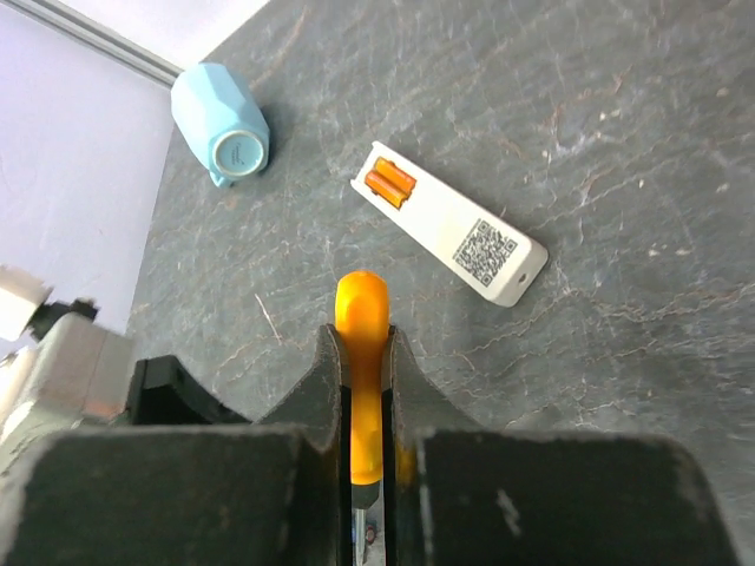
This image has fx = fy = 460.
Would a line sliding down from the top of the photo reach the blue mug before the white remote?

Yes.

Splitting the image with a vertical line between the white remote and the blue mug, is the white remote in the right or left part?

Right.

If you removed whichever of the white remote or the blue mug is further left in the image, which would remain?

The white remote.

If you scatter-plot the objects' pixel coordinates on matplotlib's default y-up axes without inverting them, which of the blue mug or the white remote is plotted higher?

The white remote.

